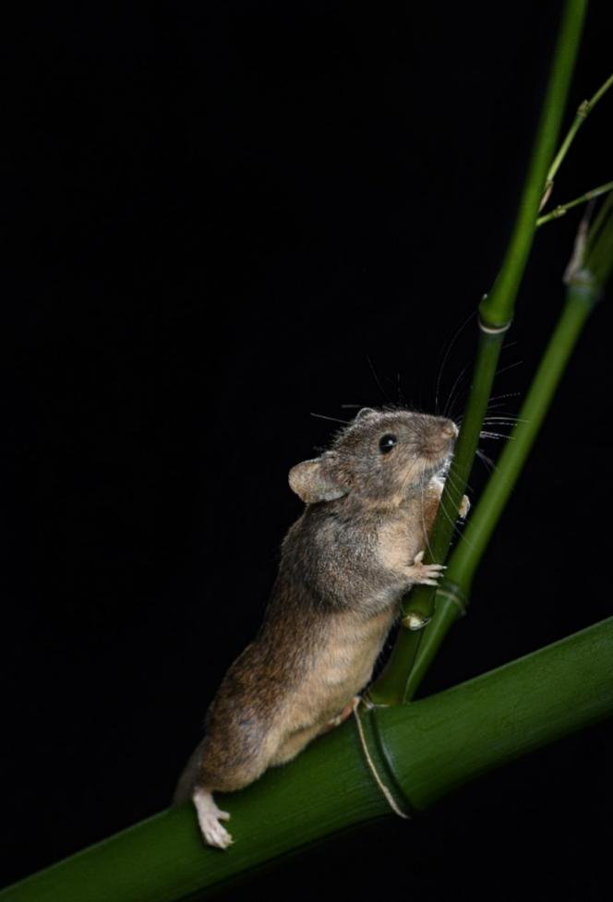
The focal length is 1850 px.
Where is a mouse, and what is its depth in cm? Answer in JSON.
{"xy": [325, 603], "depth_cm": 35.9}
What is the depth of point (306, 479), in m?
0.352
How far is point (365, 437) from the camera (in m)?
0.363
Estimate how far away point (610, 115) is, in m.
0.447
